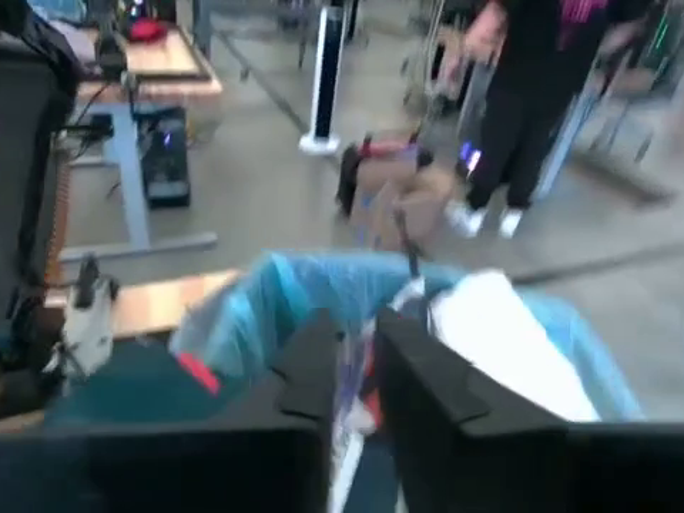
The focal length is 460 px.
Assess if the spot at <126, 237> is at a larger distance from the camera than the spot at <272, 61>. (Y/N)
Answer: N
Assess if the spot at <100, 54> is at a larger distance from the camera than the spot at <198, 230>. (Y/N)
Answer: N
Assess if the spot at <312, 148> is at a larger distance from the camera than the spot at <622, 361>. (Y/N)
Answer: Y
The spot at <466, 138> closer than 4 metres to the lens? (Y/N)
Answer: Y
Not the pixel distance, the real one: how far is the spot at <126, 237> from the spot at <272, 61>?
Answer: approx 3.29 metres
Find the distance between the spot at <466, 138> and the spot at <198, 230>.
Answer: Just about 1.96 metres.
In three-dimensional space, how far apart are the spot at <100, 54> and the spot at <312, 148>?
Answer: They're about 1.78 metres apart.
